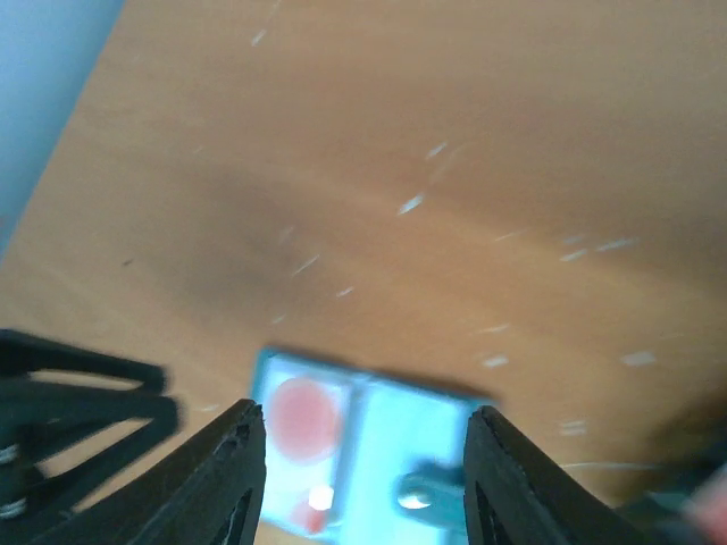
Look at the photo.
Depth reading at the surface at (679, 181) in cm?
Approx. 22.1 cm.
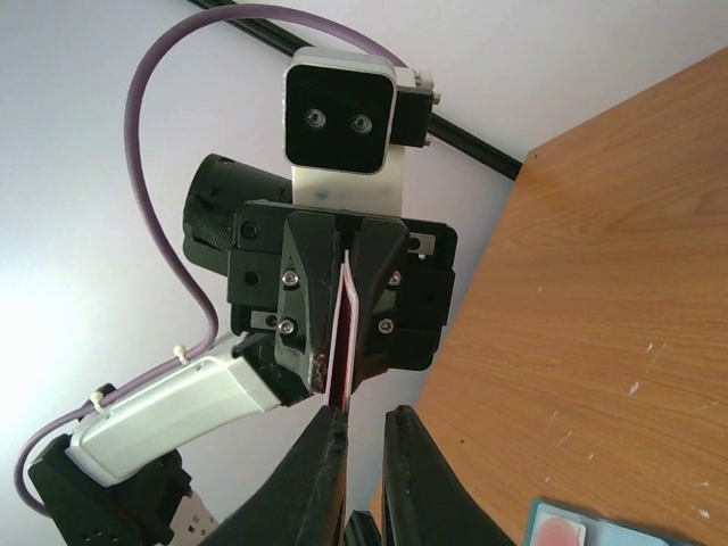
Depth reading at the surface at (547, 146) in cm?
Approx. 77.0 cm.
